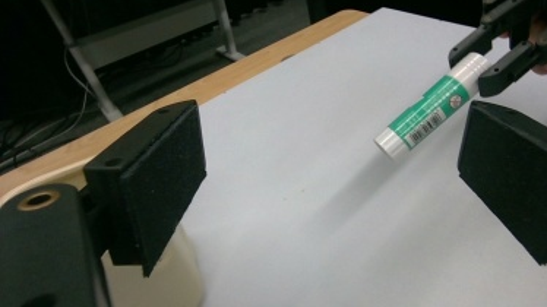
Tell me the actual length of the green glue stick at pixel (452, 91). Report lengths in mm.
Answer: about 96 mm
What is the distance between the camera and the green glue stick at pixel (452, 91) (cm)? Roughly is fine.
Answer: about 22 cm
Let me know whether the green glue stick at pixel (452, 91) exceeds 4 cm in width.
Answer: no
